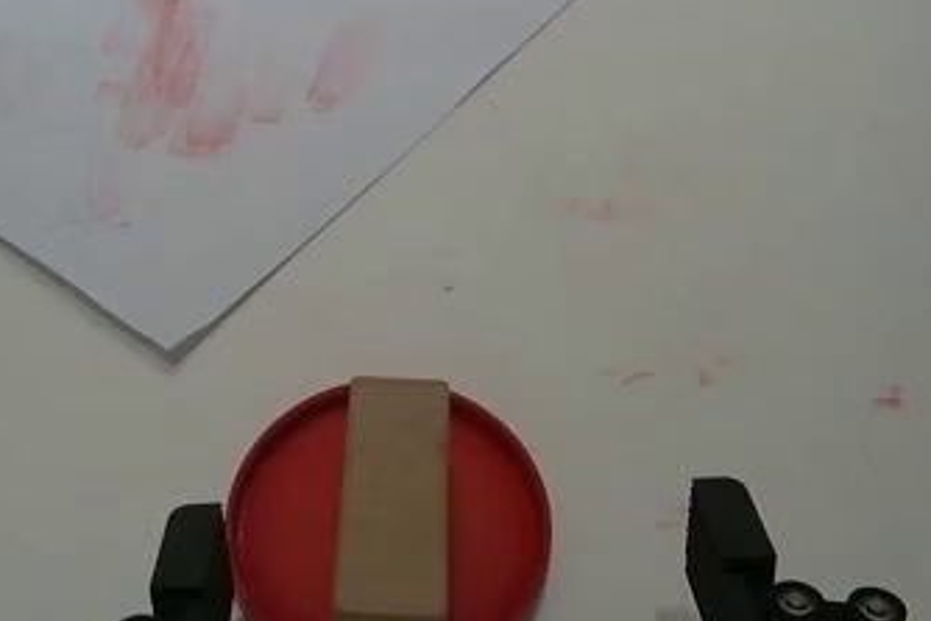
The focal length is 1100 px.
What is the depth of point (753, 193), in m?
0.288
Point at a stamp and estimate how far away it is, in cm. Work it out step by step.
Position in the image: (388, 533)
Endpoints: (337, 530), (446, 536)
Size in pixels = sqrt((446 - 337)**2 + (536 - 530)**2) = 109 px
Actual size ~ 1.8 cm
Depth = focal length * actual size / size in pixels = 1100 * 1.8 / 109 = 18.2 cm
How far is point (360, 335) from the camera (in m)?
0.252
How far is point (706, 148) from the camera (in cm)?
29.6
